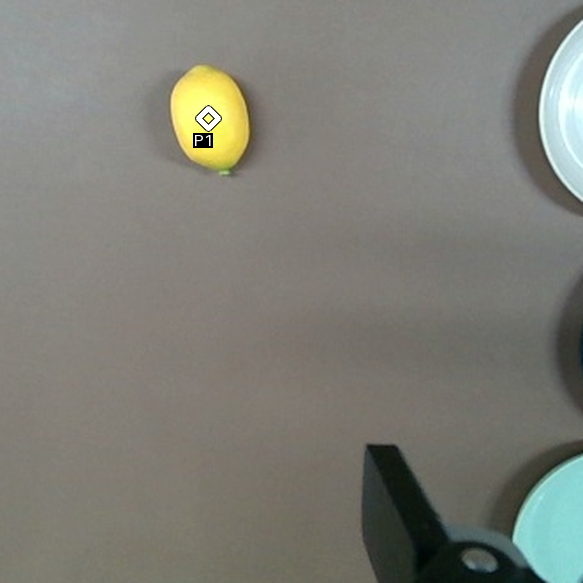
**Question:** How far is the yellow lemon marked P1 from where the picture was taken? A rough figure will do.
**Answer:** 55 cm.

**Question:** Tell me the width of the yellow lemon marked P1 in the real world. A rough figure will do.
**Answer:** 6 cm.

